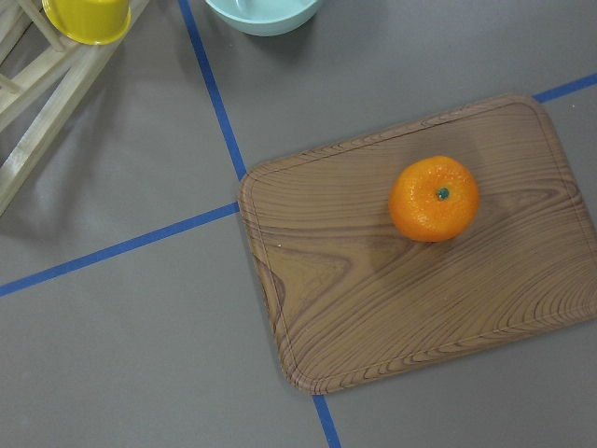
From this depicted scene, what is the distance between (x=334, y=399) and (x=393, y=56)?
13.01 inches

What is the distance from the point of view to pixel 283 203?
402 mm

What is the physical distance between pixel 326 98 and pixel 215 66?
11.8cm

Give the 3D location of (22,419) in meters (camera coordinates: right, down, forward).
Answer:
(-0.249, 0.174, 0.388)

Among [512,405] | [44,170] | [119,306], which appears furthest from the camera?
[44,170]

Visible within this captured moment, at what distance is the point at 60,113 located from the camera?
42.1 cm

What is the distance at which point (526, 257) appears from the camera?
37.5 cm

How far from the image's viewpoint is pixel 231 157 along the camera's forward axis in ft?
1.38

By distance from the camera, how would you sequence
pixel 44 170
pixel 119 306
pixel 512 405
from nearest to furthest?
pixel 512 405 → pixel 119 306 → pixel 44 170

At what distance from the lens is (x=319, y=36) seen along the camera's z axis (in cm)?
44.1

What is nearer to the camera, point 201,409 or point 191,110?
point 201,409

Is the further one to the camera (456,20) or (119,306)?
(456,20)

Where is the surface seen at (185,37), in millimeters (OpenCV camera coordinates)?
(-117, -195, 448)

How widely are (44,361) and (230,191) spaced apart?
23.1 cm

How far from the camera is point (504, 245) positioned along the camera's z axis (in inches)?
14.92

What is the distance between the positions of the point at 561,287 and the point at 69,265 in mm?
442

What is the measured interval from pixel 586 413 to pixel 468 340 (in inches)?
4.54

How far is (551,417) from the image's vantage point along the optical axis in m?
0.36

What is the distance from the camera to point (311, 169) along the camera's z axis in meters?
0.41

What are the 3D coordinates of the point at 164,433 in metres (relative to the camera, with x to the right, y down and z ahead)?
(-0.117, 0.181, 0.379)

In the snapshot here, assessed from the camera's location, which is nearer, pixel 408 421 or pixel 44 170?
pixel 408 421

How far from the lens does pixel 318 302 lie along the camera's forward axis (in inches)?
15.15

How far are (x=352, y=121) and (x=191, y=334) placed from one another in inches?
9.88
